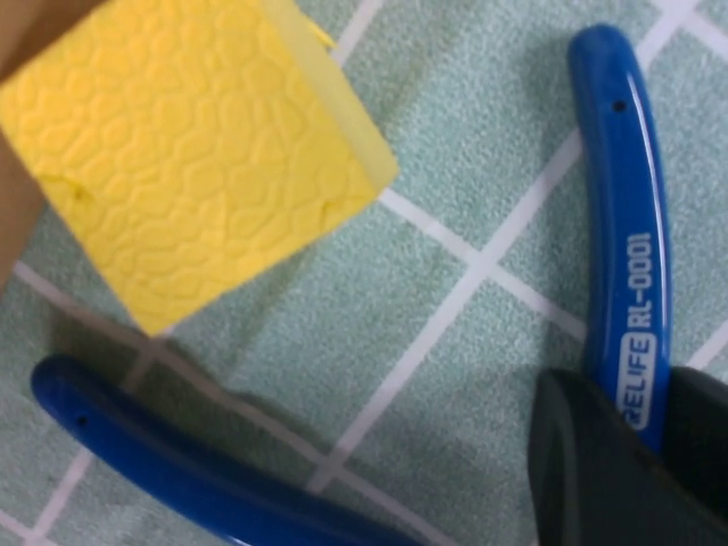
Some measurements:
**Question:** Find the distance between the yellow block @ (182, 148) and the spot at (406, 385). I need it in m. No need to be exact. Number only.
**Answer:** 0.06

**Question:** Along the viewing direction, how far away is the yellow block @ (182, 148) (m)? No need to be exact. Number only.
**Answer:** 0.09

**Question:** What's the camera depth reading for the pliers @ (622, 193) (m)? No need to be exact. Number only.
**Answer:** 0.10

**Question:** Check if the spot at (514, 123) is closer to camera than the spot at (298, 48).
**Answer:** No

